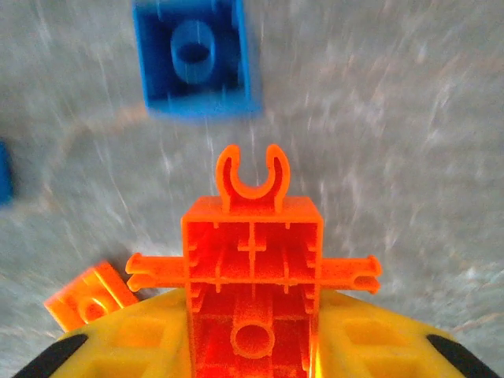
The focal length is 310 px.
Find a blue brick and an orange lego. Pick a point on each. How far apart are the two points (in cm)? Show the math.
Blue brick: at (198, 54), depth ≈ 9.3 cm
Orange lego: at (98, 291), depth ≈ 13.5 cm
Gap in the image plane ≈ 10.1 cm
Depth gap = 13.5 - 9.3 = 4.2 cm
Distance = sqrt(gap in the image plane^2 + depth gap^2) = sqrt(10.1^2 + 4.2^2) = 10.9 cm
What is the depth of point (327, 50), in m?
0.122
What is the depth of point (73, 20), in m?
0.133
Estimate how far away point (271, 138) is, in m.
0.129
